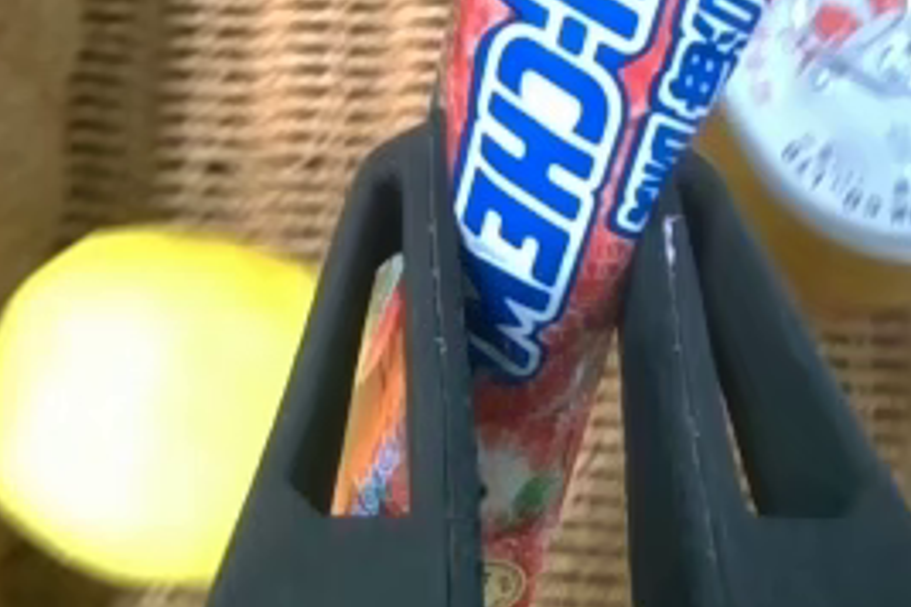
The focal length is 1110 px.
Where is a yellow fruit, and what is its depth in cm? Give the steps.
Pixel: (138, 352)
Edges: (65, 559), (180, 234)
Size in the image = √((180 − 65)² + (559 − 234)²) = 345 px
Physical size ≈ 5.6 cm
Distance = focal length × physical size / size in the image = 1110 × 5.6 / 345 = 18.0 cm
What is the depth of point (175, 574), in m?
0.181
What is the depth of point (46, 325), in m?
0.181
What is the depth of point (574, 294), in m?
0.111
